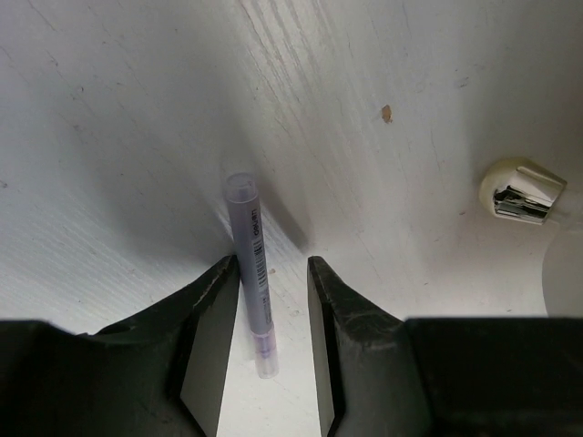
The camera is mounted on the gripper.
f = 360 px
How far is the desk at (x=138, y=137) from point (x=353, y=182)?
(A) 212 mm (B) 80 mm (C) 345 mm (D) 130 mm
B
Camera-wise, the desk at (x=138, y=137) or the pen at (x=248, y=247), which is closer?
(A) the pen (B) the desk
B
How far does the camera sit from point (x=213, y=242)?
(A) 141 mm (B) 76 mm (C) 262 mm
A
